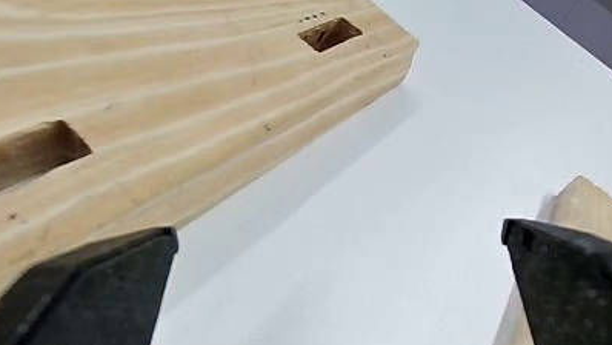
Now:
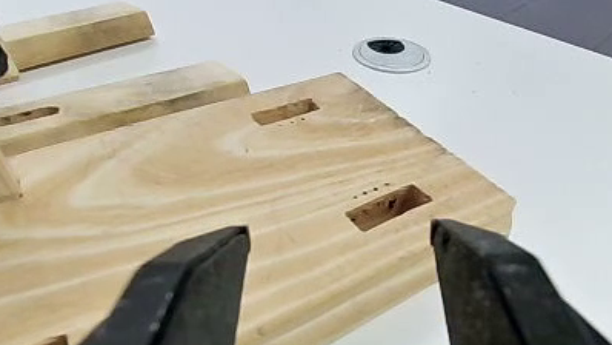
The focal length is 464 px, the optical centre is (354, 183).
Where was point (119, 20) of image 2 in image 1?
out of view
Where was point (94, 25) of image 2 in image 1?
out of view
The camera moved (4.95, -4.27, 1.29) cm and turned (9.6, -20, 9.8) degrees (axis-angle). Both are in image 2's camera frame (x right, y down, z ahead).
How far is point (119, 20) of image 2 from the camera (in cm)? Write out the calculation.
Same point in image 1: out of view, so can't triangulate
Estimated depth ~ 31.7 cm
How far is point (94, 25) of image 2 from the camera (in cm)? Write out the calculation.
Same point in image 1: out of view, so can't triangulate
Estimated depth ~ 30.9 cm
